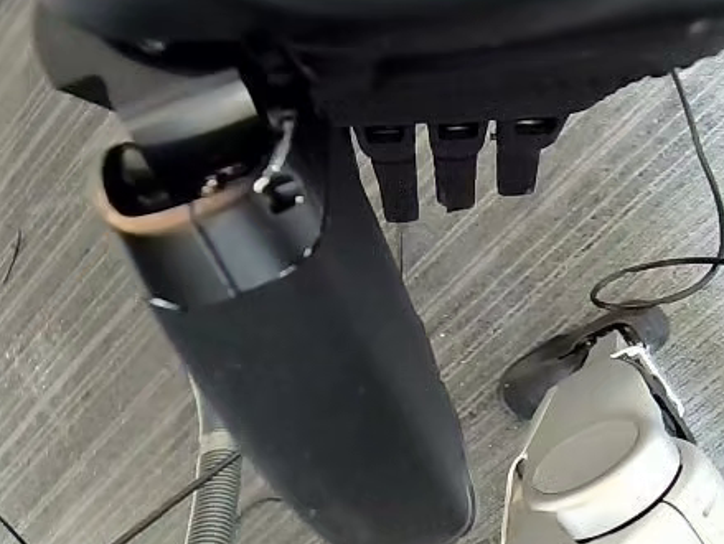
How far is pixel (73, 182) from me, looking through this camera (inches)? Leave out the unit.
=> 31.6
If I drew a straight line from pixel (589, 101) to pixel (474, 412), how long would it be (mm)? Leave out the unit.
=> 621
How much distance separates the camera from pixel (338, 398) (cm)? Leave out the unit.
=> 8.4
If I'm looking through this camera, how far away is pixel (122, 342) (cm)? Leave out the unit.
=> 79.6
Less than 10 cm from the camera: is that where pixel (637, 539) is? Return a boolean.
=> false
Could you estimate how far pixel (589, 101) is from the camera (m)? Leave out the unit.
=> 0.072
